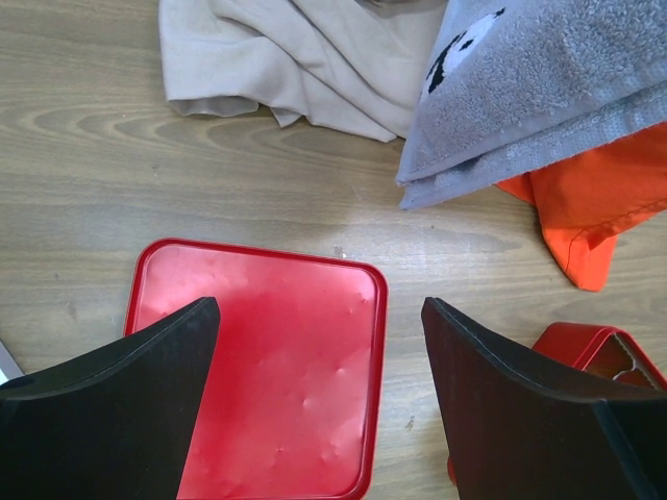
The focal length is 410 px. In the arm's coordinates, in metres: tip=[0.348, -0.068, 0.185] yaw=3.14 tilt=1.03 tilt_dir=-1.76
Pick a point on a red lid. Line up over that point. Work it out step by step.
Red lid: at (286, 427)
Going straight down, the gripper lands at: (264, 306)
Offset right in the picture: about 0.017 m
Offset up in the picture: about -0.089 m
Picture right, in the arm's axes = (cos(yaw), sin(yaw)) = (cos(3.14), sin(3.14)) = (-1.000, 0.002)
Picture up, in the arm's axes = (-sin(yaw), cos(yaw)) = (-0.002, -1.000)
Move = offset right * picture right + offset up * picture up = 0.017 * (-1.000, 0.002) + (-0.089) * (-0.002, -1.000) = (-0.017, 0.089) m
Target = tip + move = (0.348, -0.068) + (-0.017, 0.089) = (0.331, 0.021) m
Length of the move = sqrt((-0.017)^2 + 0.089^2) = 0.091 m
Lined up already (within 0.02 m)? 0.091 >= 0.02, so no
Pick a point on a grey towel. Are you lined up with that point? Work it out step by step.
Grey towel: at (538, 82)
Going straight down, the gripper lands at: (264, 306)
Offset right in the picture: about 0.069 m
Offset up in the picture: about 0.077 m
Picture right, in the arm's axes = (cos(yaw), sin(yaw)) = (cos(3.14), sin(3.14)) = (-1.000, 0.002)
Picture up, in the arm's axes = (-sin(yaw), cos(yaw)) = (-0.002, -1.000)
Move = offset right * picture right + offset up * picture up = 0.069 * (-1.000, 0.002) + 0.077 * (-0.002, -1.000) = (-0.069, -0.077) m
Target = tip + move = (0.348, -0.068) + (-0.069, -0.077) = (0.279, -0.145) m
Length of the move = sqrt((-0.069)^2 + (-0.077)^2) = 0.103 m
Lined up (within 0.02 m)? 0.103 >= 0.02, so no
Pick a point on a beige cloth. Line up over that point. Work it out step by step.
Beige cloth: at (337, 63)
Going straight down, the gripper lands at: (264, 306)
Offset right in the picture: about 0.051 m
Offset up in the picture: about 0.189 m
Picture right, in the arm's axes = (cos(yaw), sin(yaw)) = (cos(3.14), sin(3.14)) = (-1.000, 0.002)
Picture up, in the arm's axes = (-sin(yaw), cos(yaw)) = (-0.002, -1.000)
Move = offset right * picture right + offset up * picture up = 0.051 * (-1.000, 0.002) + 0.189 * (-0.002, -1.000) = (-0.051, -0.189) m
Target = tip + move = (0.348, -0.068) + (-0.051, -0.189) = (0.297, -0.257) m
Length of the move = sqrt((-0.051)^2 + (-0.189)^2) = 0.196 m
Lined up already (within 0.02 m)? 0.196 >= 0.02, so no
